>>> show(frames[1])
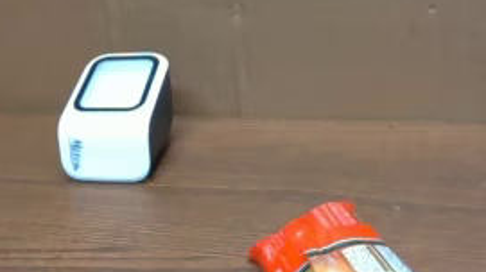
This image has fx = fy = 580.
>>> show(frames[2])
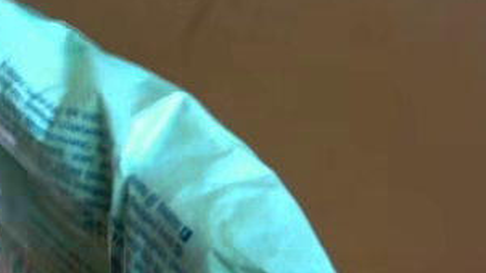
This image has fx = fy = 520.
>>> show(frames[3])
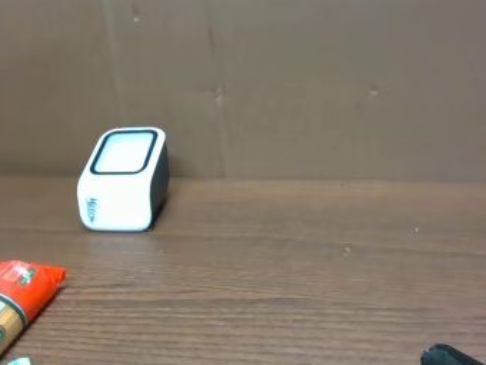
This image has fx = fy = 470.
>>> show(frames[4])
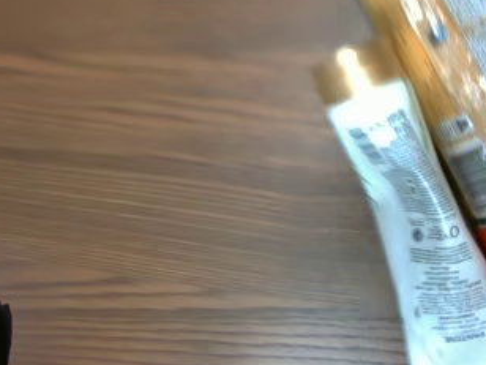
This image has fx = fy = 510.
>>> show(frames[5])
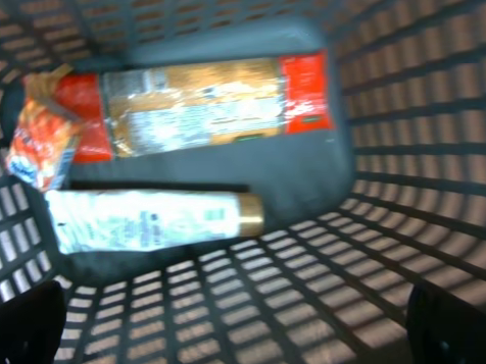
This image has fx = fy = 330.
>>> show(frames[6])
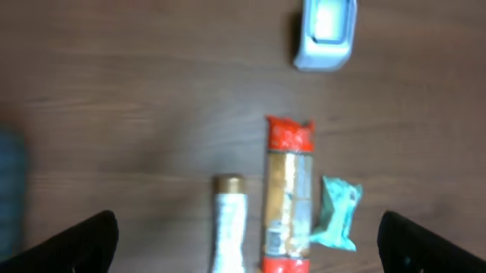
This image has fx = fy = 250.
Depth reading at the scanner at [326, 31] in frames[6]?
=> Approx. 42.4 centimetres
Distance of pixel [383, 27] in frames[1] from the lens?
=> Approx. 59.5 centimetres
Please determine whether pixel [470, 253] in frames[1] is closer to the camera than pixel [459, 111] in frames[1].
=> Yep
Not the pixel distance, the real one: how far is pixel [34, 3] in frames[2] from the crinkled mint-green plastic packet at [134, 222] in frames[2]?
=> Approx. 25.5 centimetres
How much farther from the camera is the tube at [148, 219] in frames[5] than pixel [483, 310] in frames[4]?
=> 5.6 centimetres
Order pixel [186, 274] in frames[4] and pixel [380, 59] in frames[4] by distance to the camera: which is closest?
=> Pixel [380, 59] in frames[4]
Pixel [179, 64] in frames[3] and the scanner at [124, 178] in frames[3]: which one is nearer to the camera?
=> The scanner at [124, 178] in frames[3]
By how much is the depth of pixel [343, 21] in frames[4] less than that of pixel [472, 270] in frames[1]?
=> 8.4 centimetres
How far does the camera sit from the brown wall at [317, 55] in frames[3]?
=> Approx. 58.2 centimetres
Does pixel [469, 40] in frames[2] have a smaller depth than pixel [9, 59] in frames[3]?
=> Yep
